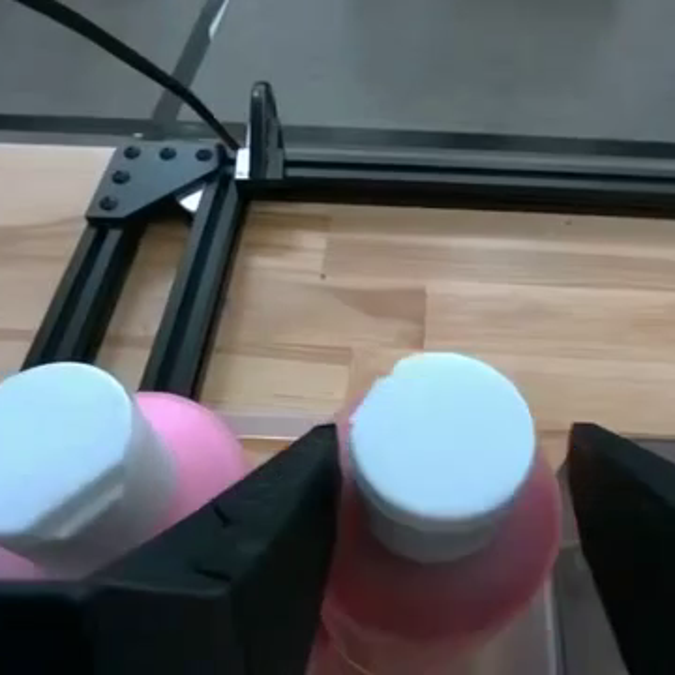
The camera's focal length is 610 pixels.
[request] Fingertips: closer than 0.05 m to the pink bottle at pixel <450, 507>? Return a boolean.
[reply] True
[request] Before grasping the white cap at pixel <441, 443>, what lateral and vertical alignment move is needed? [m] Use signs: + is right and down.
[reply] -0.004, -0.013
